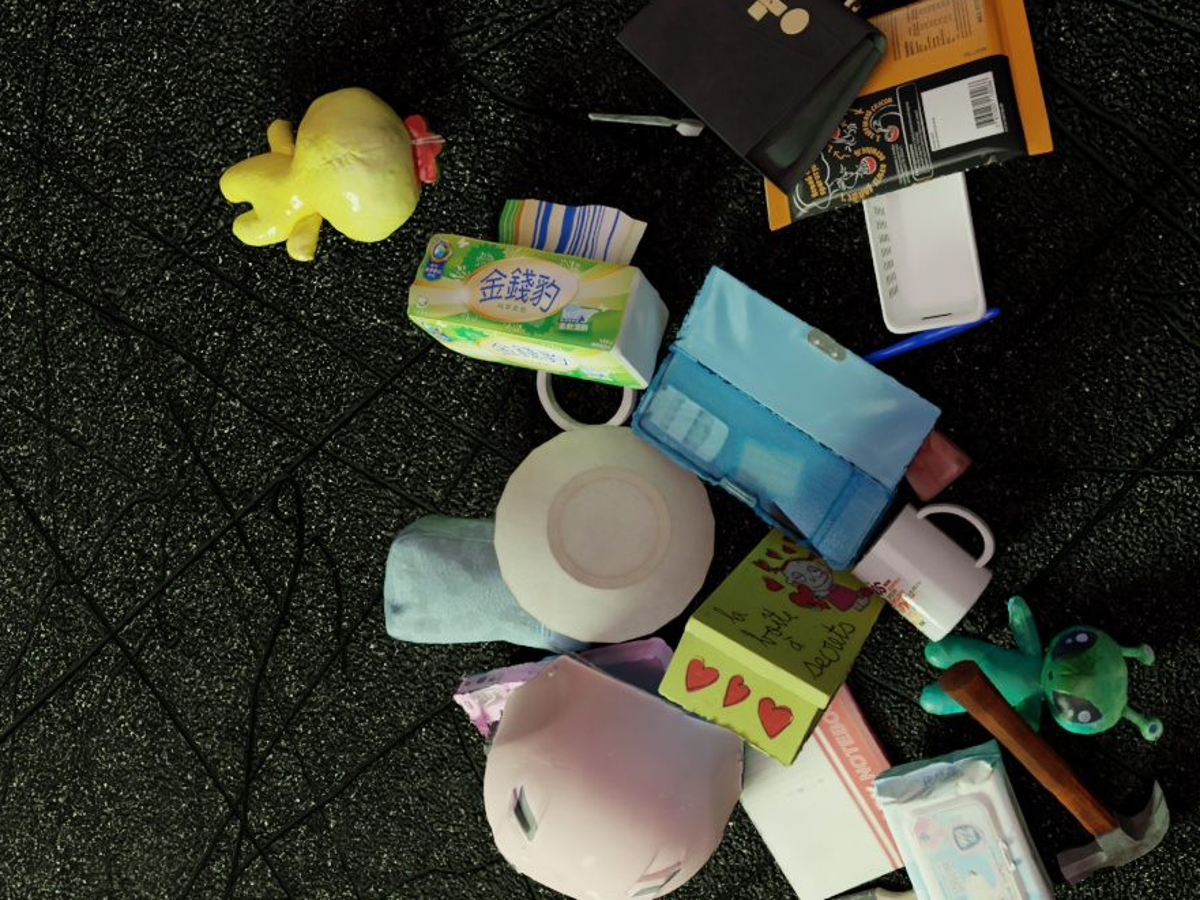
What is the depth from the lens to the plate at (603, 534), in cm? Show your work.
Edges: (494, 534), (714, 534)
True span parallel to the image plane ≈ 18.9 cm
Span in pixels = 714 - 494 = 220 px
Focal length ≈ 1250 px
Distance from the camera = focal length · true span / span in pixels = 1250 · 18.9 / 220 = 107.4 cm
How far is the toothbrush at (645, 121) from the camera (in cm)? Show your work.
Edges: (587, 117), (704, 128)
True span parallel to the image plane ≈ 9.1 cm
Span in pixels = √((704 - 587)² + (128 - 117)²) = 118 px
Distance from the camera = focal length · true span / span in pixels = 1250 · 9.1 / 118 = 96.4 cm
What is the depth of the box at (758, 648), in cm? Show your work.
Edges: (817, 556), (719, 725)
True span parallel to the image plane ≈ 15.6 cm
Span in pixels = √((817 - 719)² + (725 - 556)²) = 195 px
Distance from the camera = focal length · true span / span in pixels = 1250 · 15.6 / 195 = 100.0 cm
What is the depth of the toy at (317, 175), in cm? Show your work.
Edges: (221, 175), (435, 175)
True span parallel to the image plane ≈ 18.8 cm
Span in pixels = 435 - 221 = 214 px
Distance from the camera = focal length · true span / span in pixels = 1250 · 18.8 / 214 = 109.8 cm
